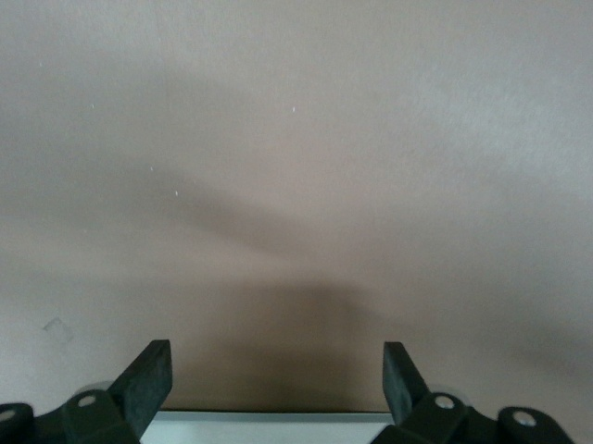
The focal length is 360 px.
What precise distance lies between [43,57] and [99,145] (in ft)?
0.22

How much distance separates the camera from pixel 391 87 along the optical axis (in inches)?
9.81

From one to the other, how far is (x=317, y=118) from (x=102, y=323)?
10.06 inches

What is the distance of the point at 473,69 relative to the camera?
244 mm

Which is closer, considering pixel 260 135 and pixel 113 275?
pixel 260 135

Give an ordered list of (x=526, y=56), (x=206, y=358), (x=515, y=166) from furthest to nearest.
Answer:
(x=206, y=358) > (x=515, y=166) > (x=526, y=56)

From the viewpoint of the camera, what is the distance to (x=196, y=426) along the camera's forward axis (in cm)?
32.6

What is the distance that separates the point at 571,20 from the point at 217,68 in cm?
23.6

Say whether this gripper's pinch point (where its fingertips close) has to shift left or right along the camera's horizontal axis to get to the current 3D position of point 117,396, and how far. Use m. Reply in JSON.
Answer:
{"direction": "left", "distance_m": 0.048}

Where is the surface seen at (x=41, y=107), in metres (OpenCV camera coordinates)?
(-0.188, -0.086, 0.260)

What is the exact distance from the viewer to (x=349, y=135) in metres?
0.26

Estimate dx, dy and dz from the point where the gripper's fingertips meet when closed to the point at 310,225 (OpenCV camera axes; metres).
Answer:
(0.019, -0.063, 0.118)

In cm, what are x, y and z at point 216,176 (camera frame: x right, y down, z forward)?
(-6.3, -3.8, 27.2)

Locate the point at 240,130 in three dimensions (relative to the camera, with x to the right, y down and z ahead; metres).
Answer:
(-0.043, -0.069, 0.261)

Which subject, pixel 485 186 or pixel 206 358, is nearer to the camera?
pixel 485 186

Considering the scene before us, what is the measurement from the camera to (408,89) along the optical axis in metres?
0.25

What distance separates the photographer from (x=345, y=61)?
245 mm

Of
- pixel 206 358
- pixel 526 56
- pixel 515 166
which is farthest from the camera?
pixel 206 358

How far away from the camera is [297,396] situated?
33.8 cm

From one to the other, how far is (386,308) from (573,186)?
169mm

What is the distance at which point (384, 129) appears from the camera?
258mm

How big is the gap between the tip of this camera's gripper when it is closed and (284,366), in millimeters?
176

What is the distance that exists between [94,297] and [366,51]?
0.29 meters

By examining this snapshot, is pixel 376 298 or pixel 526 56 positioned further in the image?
pixel 376 298

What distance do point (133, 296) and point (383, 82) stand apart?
26.3 cm

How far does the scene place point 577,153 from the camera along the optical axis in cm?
26.0

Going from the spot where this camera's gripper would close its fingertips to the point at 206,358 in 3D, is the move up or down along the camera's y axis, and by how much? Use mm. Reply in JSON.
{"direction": "down", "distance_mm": 59}
